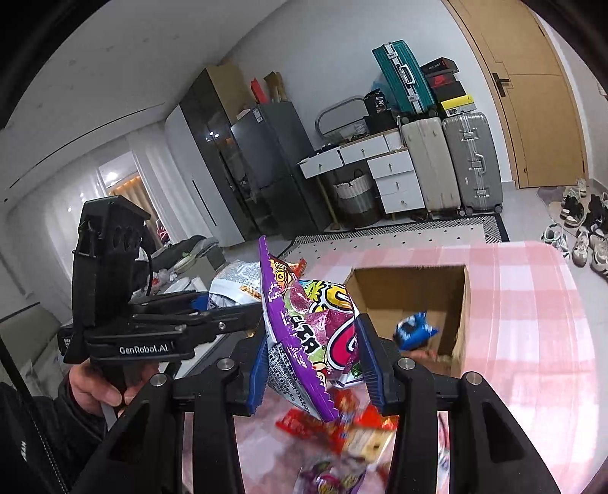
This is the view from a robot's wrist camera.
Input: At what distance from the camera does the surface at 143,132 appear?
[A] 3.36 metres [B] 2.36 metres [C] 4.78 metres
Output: B
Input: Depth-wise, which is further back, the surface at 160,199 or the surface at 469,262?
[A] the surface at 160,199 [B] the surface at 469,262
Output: A
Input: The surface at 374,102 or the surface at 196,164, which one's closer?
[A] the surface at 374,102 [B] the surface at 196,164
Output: A
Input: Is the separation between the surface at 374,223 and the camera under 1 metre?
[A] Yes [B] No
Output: B
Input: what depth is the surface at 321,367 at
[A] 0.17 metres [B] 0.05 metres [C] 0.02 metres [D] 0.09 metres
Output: D
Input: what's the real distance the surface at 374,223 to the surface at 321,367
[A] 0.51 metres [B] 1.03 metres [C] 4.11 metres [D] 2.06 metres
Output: D
